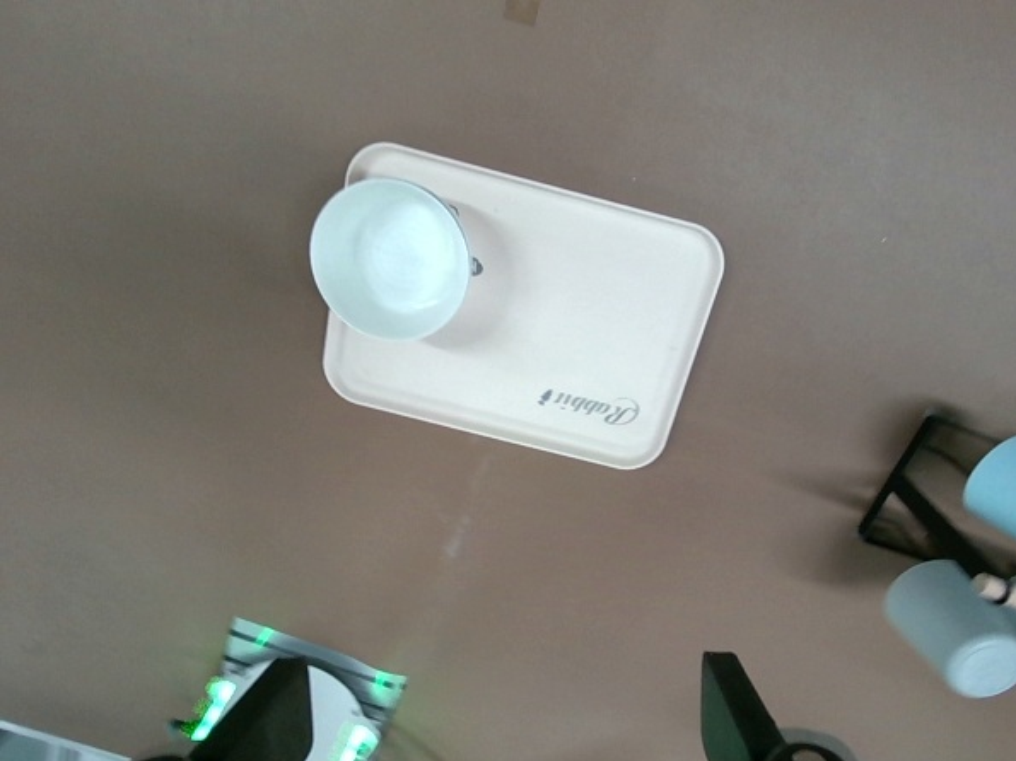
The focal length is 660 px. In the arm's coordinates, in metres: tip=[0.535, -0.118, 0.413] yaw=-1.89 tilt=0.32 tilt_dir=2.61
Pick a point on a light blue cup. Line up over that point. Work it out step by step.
Light blue cup: pixel (962, 635)
Going straight down, the gripper lands at: (572, 292)
Gap right in the picture ~ 0.284 m
Gap up in the picture ~ -0.212 m
Picture right, in the arm's axes = (cos(yaw), sin(yaw)) = (cos(-1.89), sin(-1.89)) = (-0.314, -0.949)
Picture up, in the arm's axes = (-sin(yaw), cos(yaw)) = (0.949, -0.314)
Move = gap right * picture right + gap up * picture up = 0.284 * (-0.314, -0.949) + (-0.212) * (0.949, -0.314) = (-0.290, -0.203) m
Goal = tip + move = (0.535, -0.118) + (-0.290, -0.203) = (0.245, -0.321) m
Distance to move = sqrt((-0.290)**2 + (-0.203)**2) = 0.354 m
Lined up already (within 0.02 m)? 0.354 >= 0.02, so no
